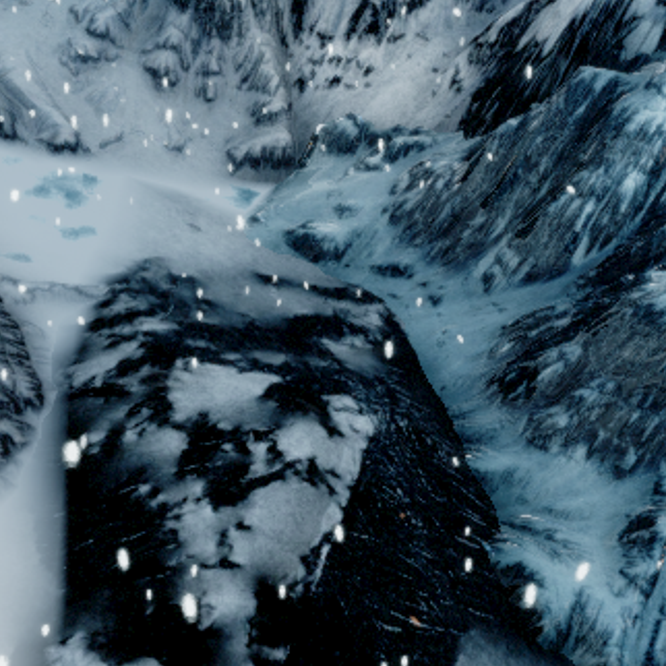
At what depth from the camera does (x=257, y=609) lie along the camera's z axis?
5.07 meters

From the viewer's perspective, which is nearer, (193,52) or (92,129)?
(92,129)

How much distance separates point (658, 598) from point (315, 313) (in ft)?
18.0

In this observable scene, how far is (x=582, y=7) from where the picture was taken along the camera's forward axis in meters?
10.1

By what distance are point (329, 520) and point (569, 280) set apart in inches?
221

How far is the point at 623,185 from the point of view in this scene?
9.29 m

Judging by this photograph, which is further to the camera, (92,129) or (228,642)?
(92,129)

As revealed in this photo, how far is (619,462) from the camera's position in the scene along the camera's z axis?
742cm

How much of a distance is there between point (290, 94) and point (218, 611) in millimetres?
10191

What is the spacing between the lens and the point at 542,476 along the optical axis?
24.7 feet

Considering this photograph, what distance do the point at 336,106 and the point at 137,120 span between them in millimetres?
3413

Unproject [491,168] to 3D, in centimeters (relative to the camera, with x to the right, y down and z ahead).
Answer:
(246, -242, 1026)

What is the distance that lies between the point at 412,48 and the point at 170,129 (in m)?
4.50

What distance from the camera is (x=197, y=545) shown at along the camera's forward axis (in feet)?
17.9

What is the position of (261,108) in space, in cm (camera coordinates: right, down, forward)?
(-112, -376, 1247)

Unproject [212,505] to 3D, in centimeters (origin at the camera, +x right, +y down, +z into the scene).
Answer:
(-101, 151, 570)

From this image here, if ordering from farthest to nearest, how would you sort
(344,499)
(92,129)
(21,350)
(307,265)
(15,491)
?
(92,129), (307,265), (21,350), (15,491), (344,499)

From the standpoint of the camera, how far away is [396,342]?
9.07 meters

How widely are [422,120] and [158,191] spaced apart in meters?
4.72

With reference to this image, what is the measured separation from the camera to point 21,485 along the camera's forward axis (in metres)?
6.35

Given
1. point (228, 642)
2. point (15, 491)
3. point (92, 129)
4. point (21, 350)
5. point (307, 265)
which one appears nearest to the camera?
point (228, 642)

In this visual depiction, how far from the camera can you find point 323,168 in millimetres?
12186

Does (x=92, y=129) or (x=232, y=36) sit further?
(x=232, y=36)
